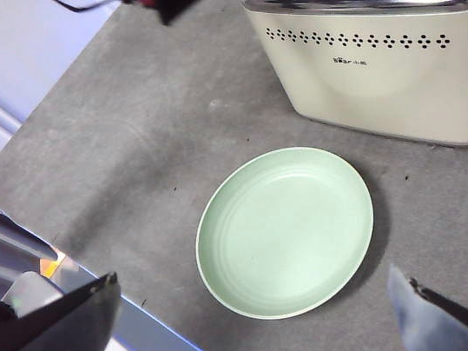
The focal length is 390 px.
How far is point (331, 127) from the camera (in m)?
0.479
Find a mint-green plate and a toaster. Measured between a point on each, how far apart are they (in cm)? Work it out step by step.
Mint-green plate: pixel (286, 230), depth ~ 42.9 cm
Toaster: pixel (391, 77), depth ~ 34.0 cm
Difference across the image ~ 16.1 cm
Depth difference = 42.9 - 34.0 = 8.9 cm
Straight-line distance = sqrt(difference across the image**2 + depth difference**2) = sqrt(16.1**2 + 8.9**2) = 18.4 cm
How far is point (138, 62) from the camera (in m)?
0.743
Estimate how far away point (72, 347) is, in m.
0.100
